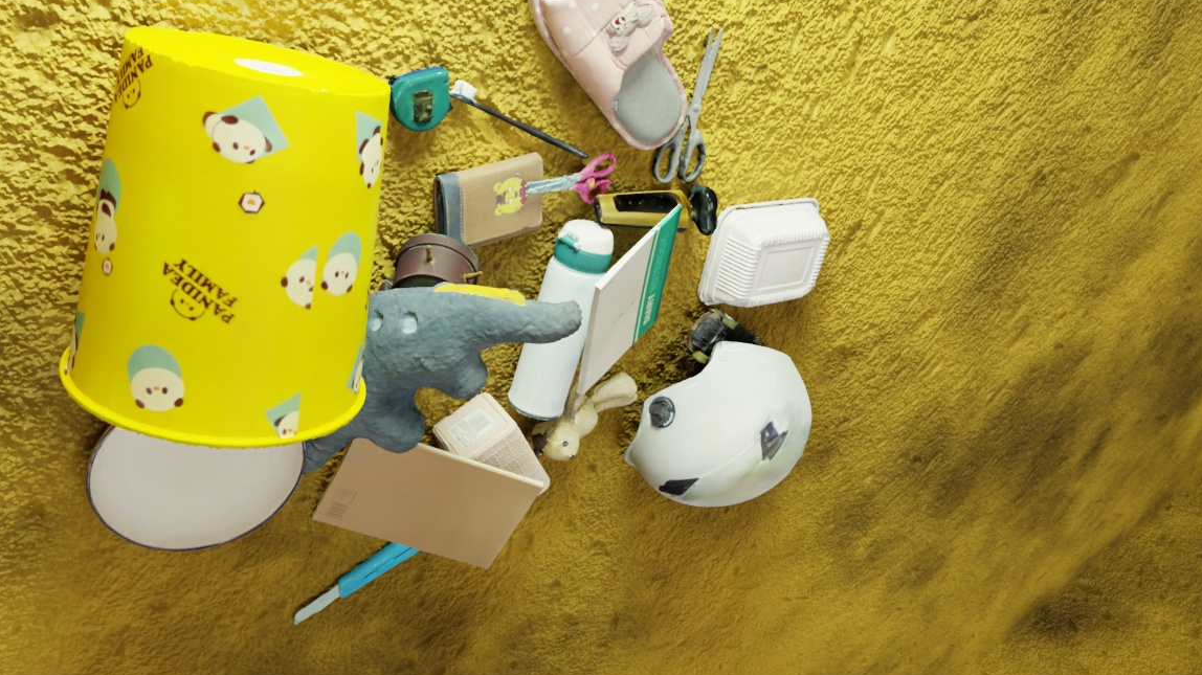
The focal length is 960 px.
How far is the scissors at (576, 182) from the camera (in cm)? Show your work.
Opposite edges: (524, 194), (615, 159)
Real span across the view ≈ 10.0 cm
Span in pixels = √((615 - 524)² + (194 - 159)²) = 97 px
Depth = focal length · real span / span in pixels = 960 · 10.0 / 97 = 99.0 cm
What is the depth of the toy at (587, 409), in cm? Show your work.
Opposite edges: (536, 453), (635, 381)
Real span across the view ≈ 14.8 cm
Span in pixels = √((635 - 536)² + (453 - 381)²) = 122 px
Depth = focal length · real span / span in pixels = 960 · 14.8 / 122 = 116.5 cm
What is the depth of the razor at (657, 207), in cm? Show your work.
Opposite edges: (593, 202), (717, 214)
Real span across the view ≈ 13.6 cm
Span in pixels = √((717 - 593)² + (214 - 202)²) = 125 px
Depth = focal length · real span / span in pixels = 960 · 13.6 / 125 = 104.4 cm
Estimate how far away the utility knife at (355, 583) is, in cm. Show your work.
Opposite edges: (293, 618), (409, 546)
Real span across the view ≈ 16.1 cm
Span in pixels = √((409 - 293)² + (618 - 546)²) = 137 px
Depth = focal length · real span / span in pixels = 960 · 16.1 / 137 = 112.8 cm
